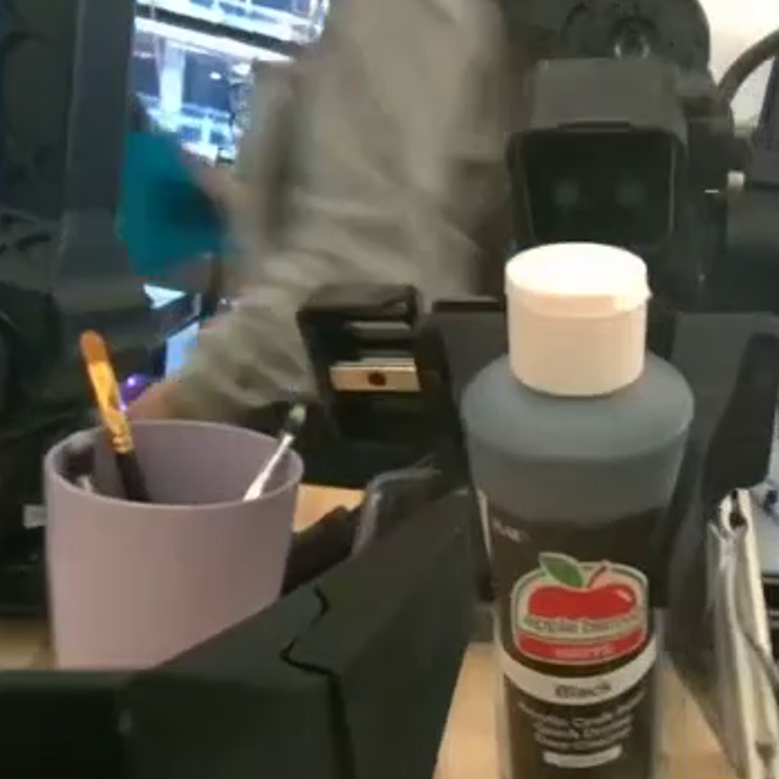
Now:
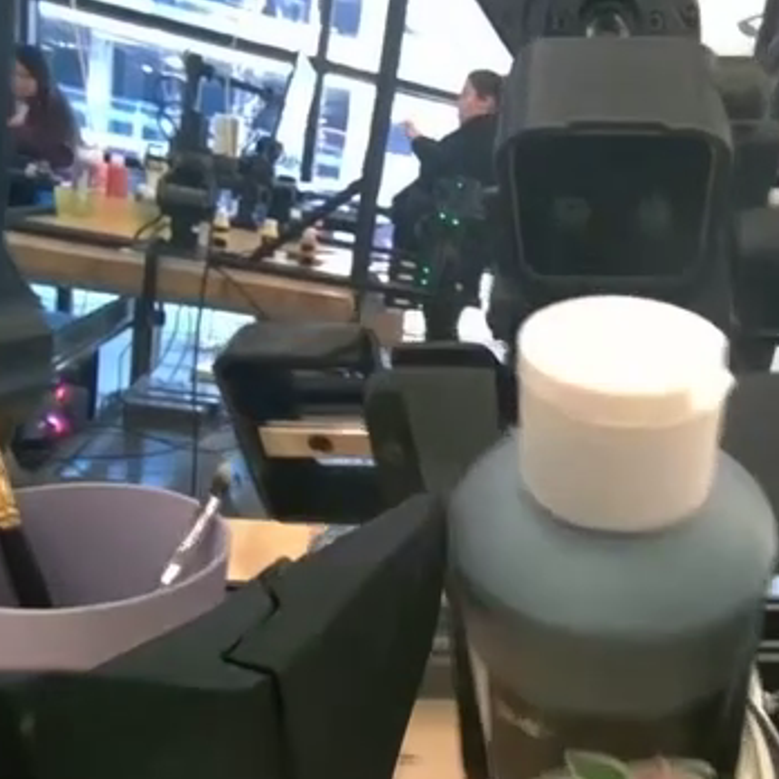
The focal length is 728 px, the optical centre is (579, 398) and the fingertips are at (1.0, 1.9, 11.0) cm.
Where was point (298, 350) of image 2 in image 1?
[360, 301]
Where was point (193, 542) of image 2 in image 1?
[271, 468]
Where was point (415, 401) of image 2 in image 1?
[450, 339]
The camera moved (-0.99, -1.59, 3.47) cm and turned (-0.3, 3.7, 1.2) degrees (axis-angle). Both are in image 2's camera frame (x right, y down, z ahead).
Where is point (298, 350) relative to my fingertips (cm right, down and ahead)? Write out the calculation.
Match in image 1: (360, 301)
Lens distortion: small
Corrected for the turn = (360, 301) rotated by (0.3, -3.7, -1.2) degrees = (305, 300)
Shift in y = 300 - 350 = -50 px
Pixels from centre = 300 - 398 = -98 px
Depth = (focal length * move down - pixels from centre * move ahead) / shift = (728 * (-1.59) - (-98) * 3.47) / (-50) = (-1157.52 - (-340.06)) / (-50) = -817.46 / (-50) = 16.3 cm
Right of the camera = (x - centre x) * depth / focal length = (298 - 579) * 16.3 / 728 = -6.3 cm
Down from the camera = (y - centre y) * depth / focal length = (350 - 398) * 16.3 / 728 = -1.1 cm
Offset = (right, down, depth) - fingertips = (-6.3, -1.1, 16.3) - (1.0, 1.9, 11.0) = (-7.3, -3.0, 5.3) cm
Between the fingers? no
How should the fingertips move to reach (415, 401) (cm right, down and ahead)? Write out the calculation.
Match in image 1: (450, 339)
Lens distortion: small
Corrected for the turn = (450, 339) rotated by (0.3, -3.7, -1.2) degrees = (400, 338)
Shift in y = 338 - 401 = -63 px
Pixels from centre = 338 - 398 = -60 px
Depth = (focal length * move down - pixels from centre * move ahead) / shift = (728 * (-1.59) - (-60) * 3.47) / (-63) = (-1157.52 - (-208.2)) / (-63) = -949.32 / (-63) = 15.1 cm
Right of the camera = (x - centre x) * depth / focal length = (415 - 579) * 15.1 / 728 = -3.4 cm
Down from the camera = (y - centre y) * depth / focal length = (401 - 398) * 15.1 / 728 = 0.1 cm
Offset = (right, down, depth) - fingertips = (-3.4, 0.1, 15.1) - (1.0, 1.9, 11.0) = (-4.4, -1.8, 4.1) cm
Between the fingers? no
